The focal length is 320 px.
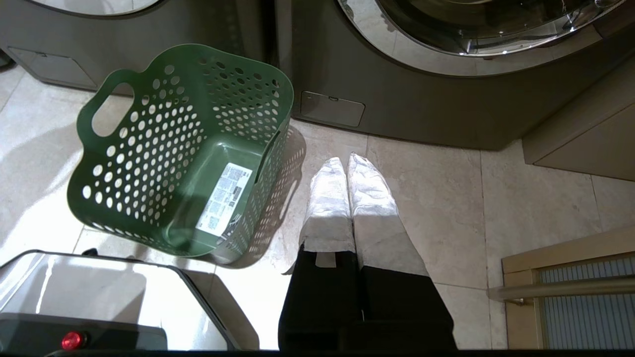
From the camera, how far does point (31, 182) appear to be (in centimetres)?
83.8

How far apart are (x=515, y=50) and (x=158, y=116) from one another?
2.306 feet

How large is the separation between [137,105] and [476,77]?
0.66 metres

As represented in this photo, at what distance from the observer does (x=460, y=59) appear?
0.60 metres

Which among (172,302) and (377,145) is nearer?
(172,302)

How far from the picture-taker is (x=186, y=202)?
82.0 cm

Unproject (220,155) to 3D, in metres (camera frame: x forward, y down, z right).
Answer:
(0.880, -0.057, -0.269)

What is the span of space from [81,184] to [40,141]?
53.5 cm

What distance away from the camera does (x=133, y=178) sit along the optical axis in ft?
2.10

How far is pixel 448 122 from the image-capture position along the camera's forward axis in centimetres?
81.9

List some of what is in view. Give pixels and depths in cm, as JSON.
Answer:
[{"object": "pale floor tiles", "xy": [437, 199], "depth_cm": 88.3}]

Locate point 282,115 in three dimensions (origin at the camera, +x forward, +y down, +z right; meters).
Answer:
(0.726, -0.138, -0.082)

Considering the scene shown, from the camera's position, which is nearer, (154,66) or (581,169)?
(154,66)

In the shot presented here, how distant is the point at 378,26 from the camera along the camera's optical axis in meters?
0.57

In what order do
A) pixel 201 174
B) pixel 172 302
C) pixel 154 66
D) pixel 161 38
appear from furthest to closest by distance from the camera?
pixel 201 174
pixel 161 38
pixel 154 66
pixel 172 302

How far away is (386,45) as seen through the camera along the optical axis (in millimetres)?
608

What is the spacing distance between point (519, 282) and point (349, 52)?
65.7 centimetres

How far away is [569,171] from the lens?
0.92 m
